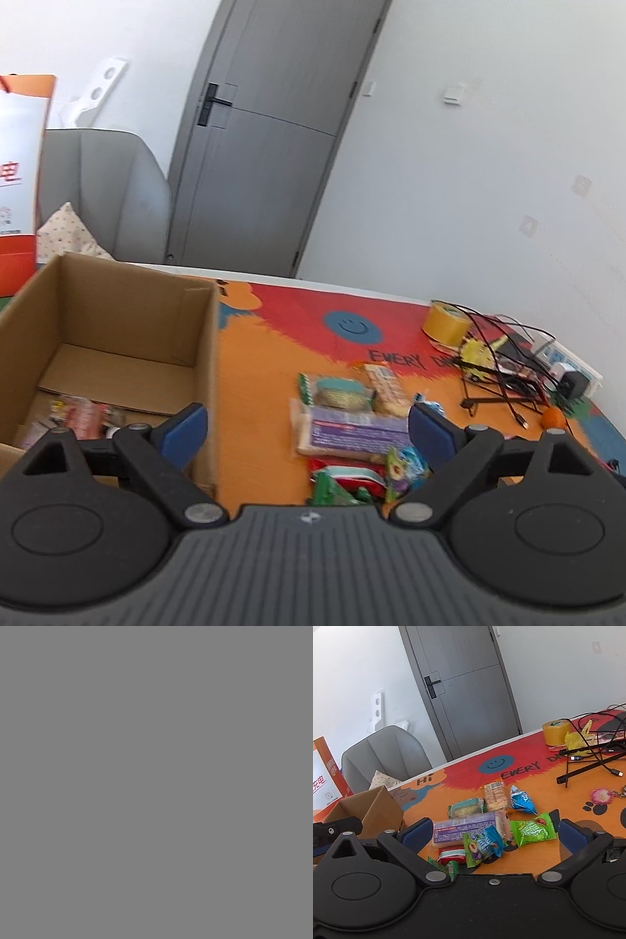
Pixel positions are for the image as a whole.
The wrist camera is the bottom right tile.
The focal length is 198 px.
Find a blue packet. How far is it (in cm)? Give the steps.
Position in the image: (521, 801)
Edges: (509, 795), (536, 809)
Apparent span = √((536 − 509)² + (809 − 795)²) = 30 px
Actual span ≈ 4.9 cm
Depth = focal length × actual span / apparent span = 198 × 4.9 / 30 = 32.3 cm
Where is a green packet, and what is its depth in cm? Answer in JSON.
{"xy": [532, 830], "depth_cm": 25.1}
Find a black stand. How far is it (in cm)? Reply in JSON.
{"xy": [594, 761], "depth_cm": 38.1}
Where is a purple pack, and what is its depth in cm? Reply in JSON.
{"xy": [462, 827], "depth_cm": 28.9}
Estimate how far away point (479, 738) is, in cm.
205.0
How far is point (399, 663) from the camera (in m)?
1.52
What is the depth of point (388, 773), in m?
0.94
